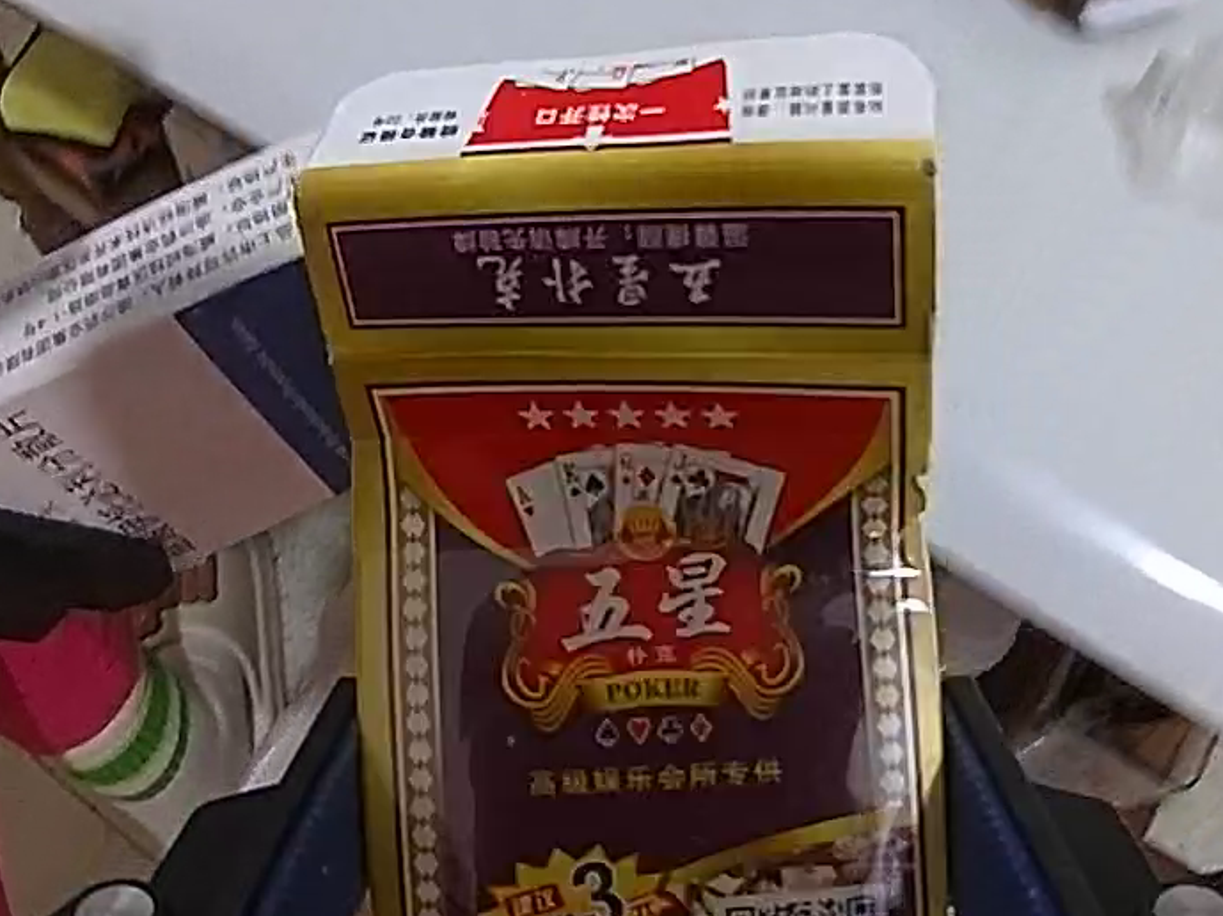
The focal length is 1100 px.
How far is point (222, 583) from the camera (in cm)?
62.1
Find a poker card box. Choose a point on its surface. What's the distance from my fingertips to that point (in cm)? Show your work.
Where the fingertips would meet: at (671, 734), depth: about 12.9 cm
Poker card box: at (627, 307), depth: about 9.7 cm
Forward = object depth - fingertip depth = 9.7 - 12.9 = -3.2 cm
Right of the fingertips: about -0.4 cm
Down from the fingertips: about -4.8 cm
Distance = sqrt(forward^2 + right^2 + down^2) = sqrt((-3.2)^2 + (-0.4)^2 + (-4.8)^2) = 5.8 cm
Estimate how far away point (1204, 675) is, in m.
0.18
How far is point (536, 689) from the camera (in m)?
0.10
